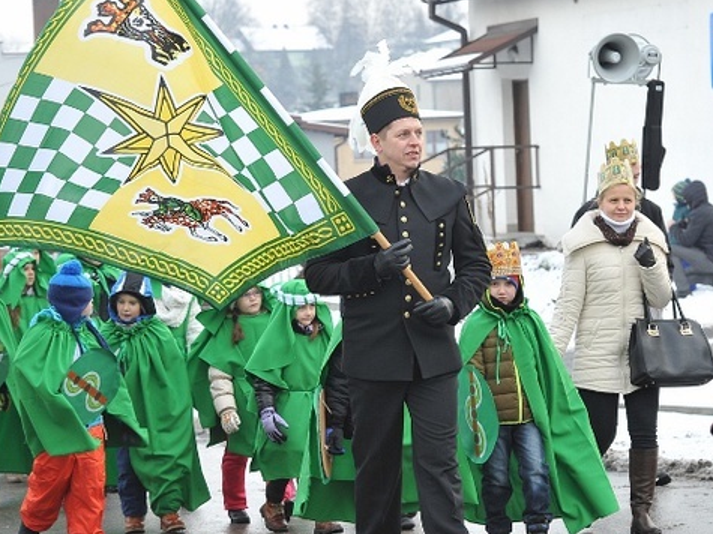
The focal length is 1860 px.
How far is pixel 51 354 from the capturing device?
9777 mm

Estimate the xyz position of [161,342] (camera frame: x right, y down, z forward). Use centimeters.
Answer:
(-112, 44, 1068)

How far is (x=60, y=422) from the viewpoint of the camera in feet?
31.6

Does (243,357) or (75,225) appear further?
(243,357)

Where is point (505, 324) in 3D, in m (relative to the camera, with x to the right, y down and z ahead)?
(0.72, 0.28, 8.98)

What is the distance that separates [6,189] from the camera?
285 inches

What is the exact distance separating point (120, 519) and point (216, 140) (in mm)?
4201

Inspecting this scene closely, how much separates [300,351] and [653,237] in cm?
204

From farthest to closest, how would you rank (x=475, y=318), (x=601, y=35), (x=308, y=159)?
(x=601, y=35) > (x=475, y=318) > (x=308, y=159)

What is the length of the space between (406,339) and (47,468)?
295 centimetres

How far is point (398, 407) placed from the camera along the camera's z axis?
7594 millimetres

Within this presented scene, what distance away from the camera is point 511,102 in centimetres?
2923

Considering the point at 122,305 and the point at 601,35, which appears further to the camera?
the point at 601,35

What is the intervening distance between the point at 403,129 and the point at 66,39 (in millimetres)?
1391

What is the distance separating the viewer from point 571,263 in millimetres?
9336

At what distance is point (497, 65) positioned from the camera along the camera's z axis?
28460mm

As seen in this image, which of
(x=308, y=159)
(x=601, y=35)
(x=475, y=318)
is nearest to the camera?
(x=308, y=159)

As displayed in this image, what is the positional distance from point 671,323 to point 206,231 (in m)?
2.88

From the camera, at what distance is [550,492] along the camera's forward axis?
28.9ft

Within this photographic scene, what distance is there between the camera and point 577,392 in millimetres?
9135

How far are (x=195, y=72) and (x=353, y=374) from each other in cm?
140

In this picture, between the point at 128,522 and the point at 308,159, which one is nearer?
the point at 308,159

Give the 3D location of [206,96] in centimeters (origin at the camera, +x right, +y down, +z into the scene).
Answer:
(-58, -66, 722)
